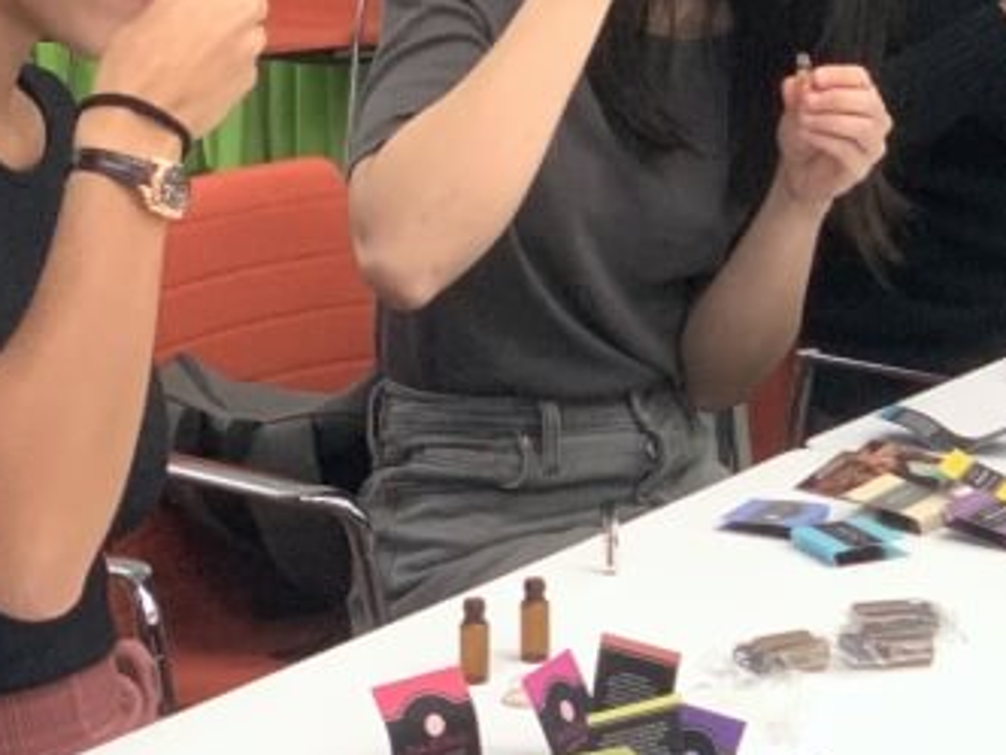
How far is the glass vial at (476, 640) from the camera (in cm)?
160.4
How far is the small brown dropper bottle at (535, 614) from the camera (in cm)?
162.9
